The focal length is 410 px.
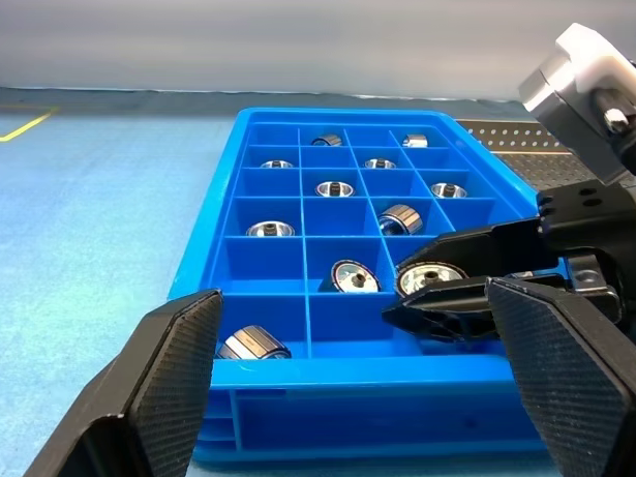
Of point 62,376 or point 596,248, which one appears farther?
point 62,376

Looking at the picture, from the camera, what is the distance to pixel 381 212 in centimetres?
30.2

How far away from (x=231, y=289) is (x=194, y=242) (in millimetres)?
54

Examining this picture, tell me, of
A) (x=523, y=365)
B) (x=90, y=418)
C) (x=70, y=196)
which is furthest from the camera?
(x=70, y=196)

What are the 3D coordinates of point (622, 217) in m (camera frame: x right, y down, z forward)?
(0.114, -0.008, 0.152)

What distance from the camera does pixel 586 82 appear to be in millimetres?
125

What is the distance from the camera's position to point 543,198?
0.603 feet

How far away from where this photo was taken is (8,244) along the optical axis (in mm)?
320

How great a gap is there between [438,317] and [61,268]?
0.275 meters

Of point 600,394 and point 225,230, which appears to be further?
point 225,230

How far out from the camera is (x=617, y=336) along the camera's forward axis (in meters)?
0.070

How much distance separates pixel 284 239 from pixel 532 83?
163 millimetres

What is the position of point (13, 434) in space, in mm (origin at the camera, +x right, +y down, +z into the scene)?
(-150, 97, 198)

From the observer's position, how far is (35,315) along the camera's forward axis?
262 mm

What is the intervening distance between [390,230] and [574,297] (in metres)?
0.209

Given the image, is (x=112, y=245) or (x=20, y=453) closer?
(x=20, y=453)

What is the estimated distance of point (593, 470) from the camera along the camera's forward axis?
65 mm

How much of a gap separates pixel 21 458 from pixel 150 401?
18.6 cm

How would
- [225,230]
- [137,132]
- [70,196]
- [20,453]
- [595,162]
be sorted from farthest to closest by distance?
[137,132]
[70,196]
[225,230]
[20,453]
[595,162]

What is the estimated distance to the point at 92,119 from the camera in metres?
0.559

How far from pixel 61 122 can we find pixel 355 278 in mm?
504

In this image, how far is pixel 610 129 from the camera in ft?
0.420

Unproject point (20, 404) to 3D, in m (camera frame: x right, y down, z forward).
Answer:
(-0.157, 0.087, 0.211)
